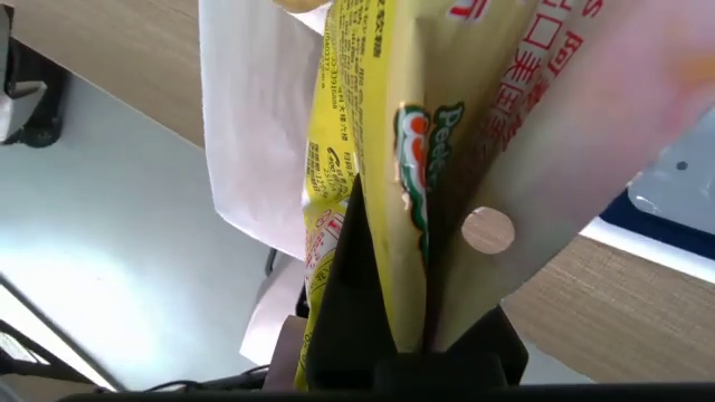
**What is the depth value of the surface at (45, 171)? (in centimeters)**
150.3

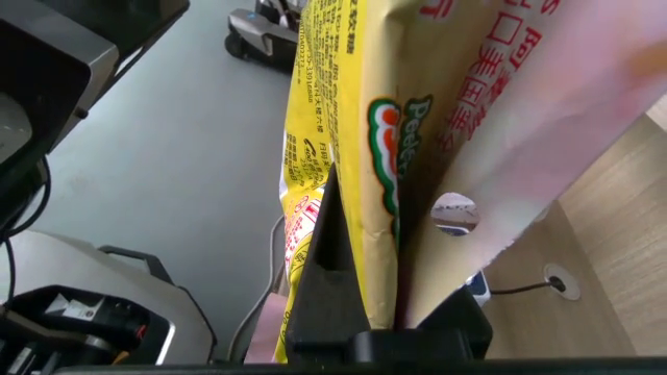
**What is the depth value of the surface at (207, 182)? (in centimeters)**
129.8

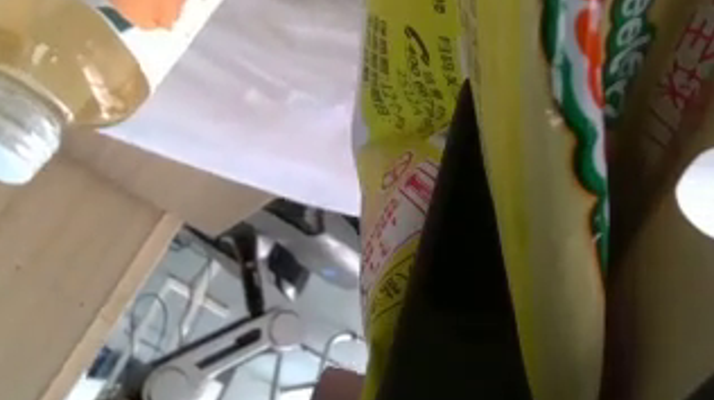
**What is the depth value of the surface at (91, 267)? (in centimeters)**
74.4

